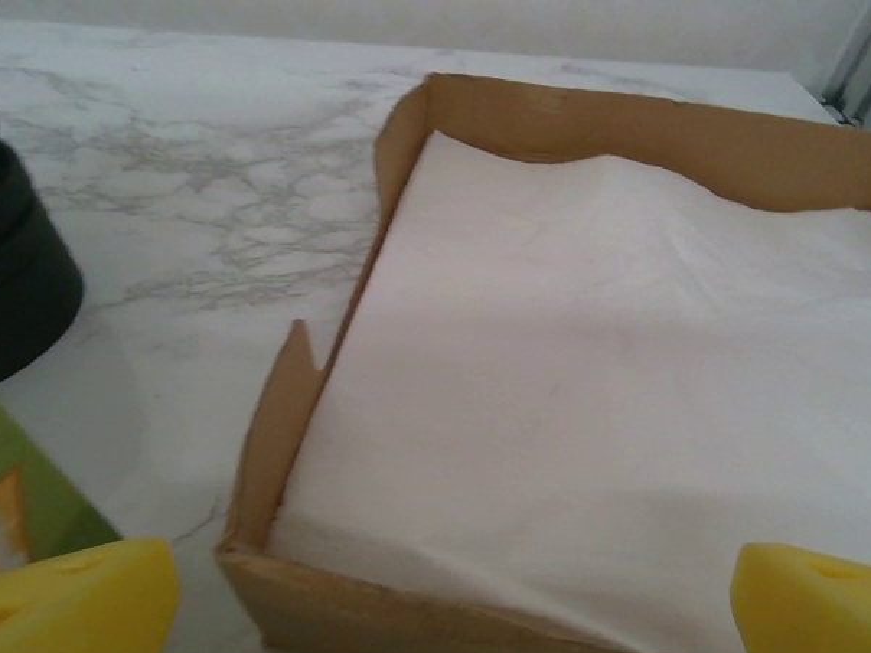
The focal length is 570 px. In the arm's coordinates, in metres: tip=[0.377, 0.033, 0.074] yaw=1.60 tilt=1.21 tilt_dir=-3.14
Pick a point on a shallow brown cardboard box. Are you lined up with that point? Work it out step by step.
Shallow brown cardboard box: pixel (776, 165)
Where the gripper would land if lowered straight down: (452, 586)
Offset right in the picture ≈ 0.134 m
Offset up in the picture ≈ 0.182 m
Picture right, in the arm's axes = (cos(yaw), sin(yaw)) = (cos(1.60), sin(1.60)) = (-0.029, 1.000)
Picture up, in the arm's axes = (-sin(yaw), cos(yaw)) = (-1.000, -0.029)
Move = offset right × picture right + offset up × picture up = 0.134 × (-0.029, 1.000) + 0.182 × (-1.000, -0.029) = (-0.186, 0.129) m
New position = tip + move = (0.377, 0.033) + (-0.186, 0.129) = (0.191, 0.162) m
Distance to move = √((-0.186)² + 0.129²) = 0.226 m
Lined up (within 0.02 m)? 0.226 ≥ 0.02, so no
